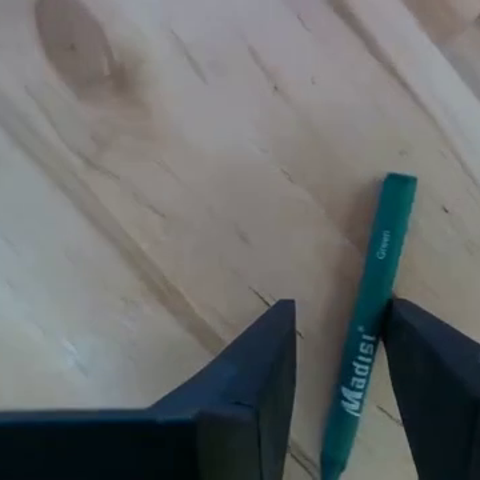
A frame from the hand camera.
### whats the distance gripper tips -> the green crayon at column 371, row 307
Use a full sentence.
The green crayon at column 371, row 307 is located 1.3 cm from the end effector's fingertips.

